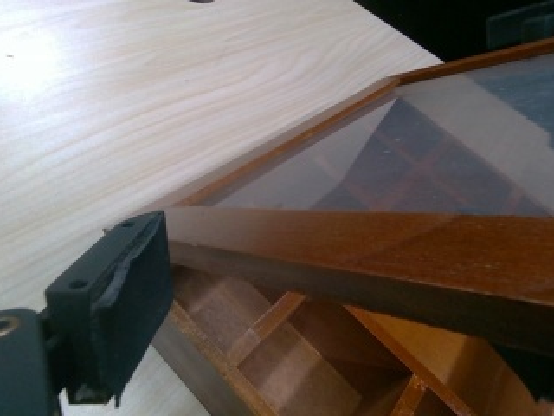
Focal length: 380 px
For my depth test, please say which of pixel [530, 307] and pixel [160, 97] is the farther object. Pixel [160, 97].
For my depth test, please say which of pixel [75, 375] and pixel [151, 47] is the farther object. Pixel [151, 47].
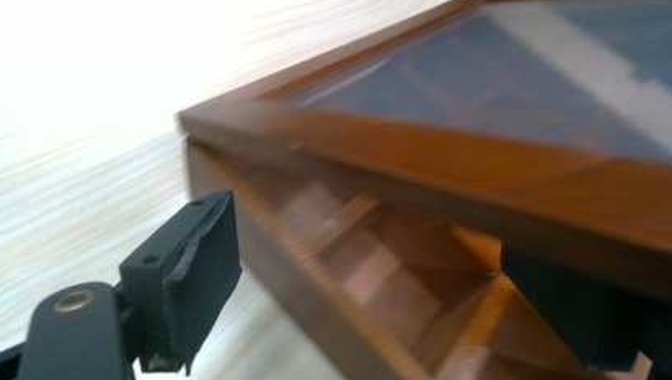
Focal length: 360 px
For my depth test, please say which of pixel [418, 340] and pixel [121, 17] is the farther object. Pixel [121, 17].
For my depth test, please say which of pixel [229, 30] and pixel [8, 129] is the farther object. Pixel [229, 30].
